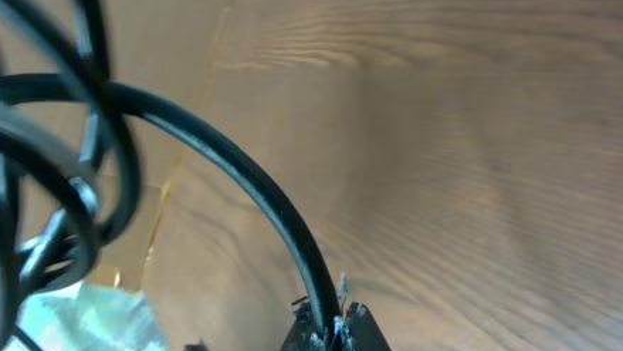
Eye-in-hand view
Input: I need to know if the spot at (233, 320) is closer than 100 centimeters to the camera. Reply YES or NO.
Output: YES.
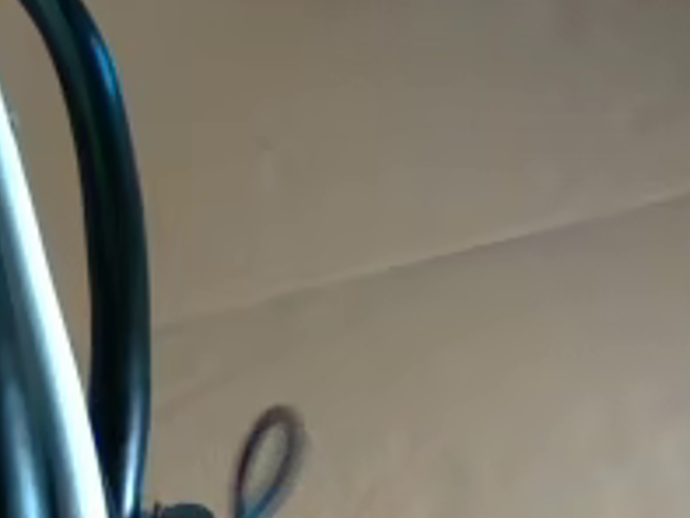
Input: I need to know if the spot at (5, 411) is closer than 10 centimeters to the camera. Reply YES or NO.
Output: YES.
